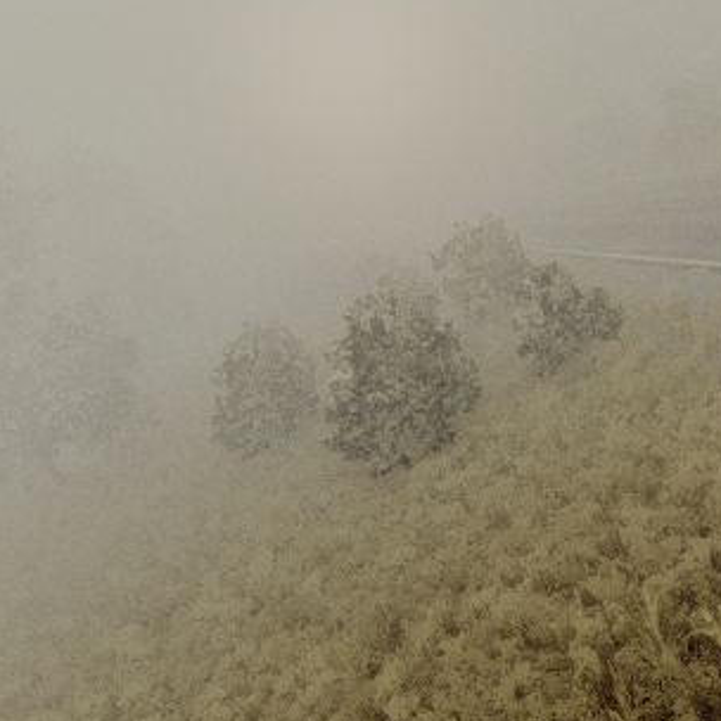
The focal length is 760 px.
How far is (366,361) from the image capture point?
1703 centimetres

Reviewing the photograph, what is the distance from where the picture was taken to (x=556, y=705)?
7.84 m

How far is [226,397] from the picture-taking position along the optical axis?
25153 mm

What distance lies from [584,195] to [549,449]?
32.1 m

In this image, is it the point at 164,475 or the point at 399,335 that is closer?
the point at 399,335

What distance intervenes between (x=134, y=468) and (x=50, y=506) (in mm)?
3765

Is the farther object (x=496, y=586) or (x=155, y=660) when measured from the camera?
(x=155, y=660)

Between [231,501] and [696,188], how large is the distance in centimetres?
2166

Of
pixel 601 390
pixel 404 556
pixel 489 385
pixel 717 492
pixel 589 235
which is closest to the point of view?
pixel 717 492

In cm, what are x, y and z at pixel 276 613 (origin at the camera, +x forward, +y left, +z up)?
(1385, 150, -467)

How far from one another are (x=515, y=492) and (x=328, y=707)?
5.17 m

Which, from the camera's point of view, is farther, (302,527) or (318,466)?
(318,466)

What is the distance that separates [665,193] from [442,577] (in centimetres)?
2526

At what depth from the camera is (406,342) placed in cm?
1700

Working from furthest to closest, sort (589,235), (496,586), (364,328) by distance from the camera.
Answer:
1. (589,235)
2. (364,328)
3. (496,586)

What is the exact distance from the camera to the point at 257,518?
19372mm

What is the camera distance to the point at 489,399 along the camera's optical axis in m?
18.7

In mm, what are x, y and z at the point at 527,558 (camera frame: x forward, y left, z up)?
(10927, -2491, -2949)

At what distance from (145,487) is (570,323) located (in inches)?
730

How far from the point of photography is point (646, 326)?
18493 millimetres

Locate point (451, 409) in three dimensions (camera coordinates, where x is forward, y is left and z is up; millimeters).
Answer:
(17712, -2198, -1194)

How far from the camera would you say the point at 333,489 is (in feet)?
58.9
